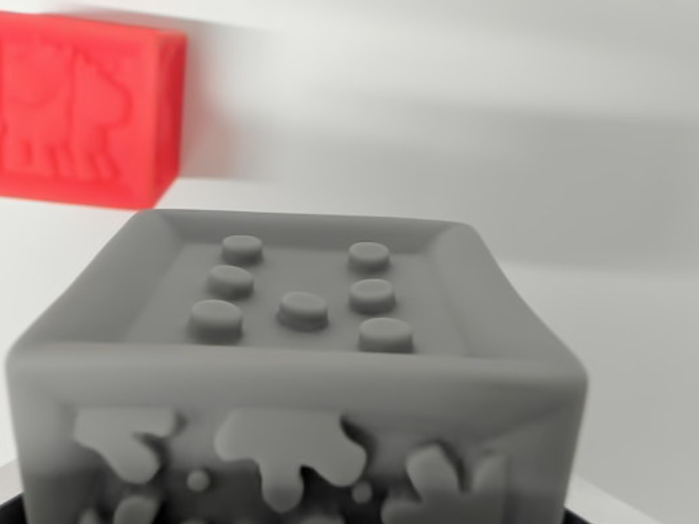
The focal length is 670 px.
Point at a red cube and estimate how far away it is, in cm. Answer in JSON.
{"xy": [79, 96], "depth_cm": 20.2}
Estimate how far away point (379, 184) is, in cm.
25.8
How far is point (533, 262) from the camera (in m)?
0.266
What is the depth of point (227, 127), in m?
0.253
